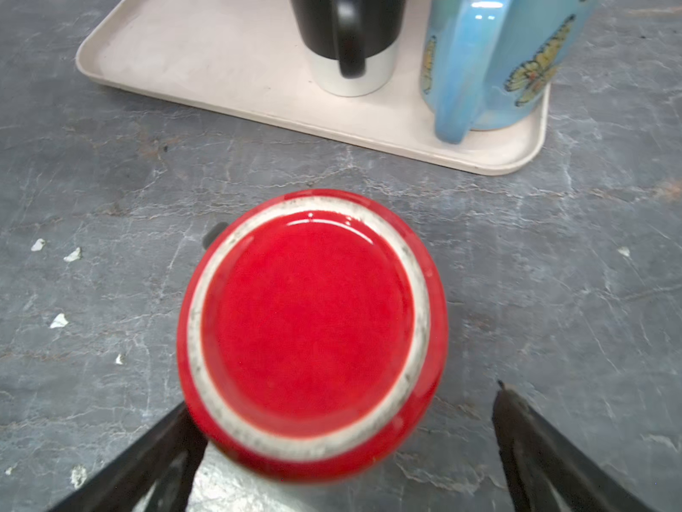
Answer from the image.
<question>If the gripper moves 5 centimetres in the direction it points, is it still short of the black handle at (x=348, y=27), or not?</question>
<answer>Yes.</answer>
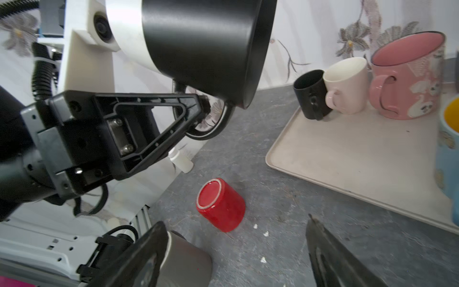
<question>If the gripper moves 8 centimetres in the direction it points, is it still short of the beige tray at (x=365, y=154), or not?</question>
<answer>Yes.</answer>
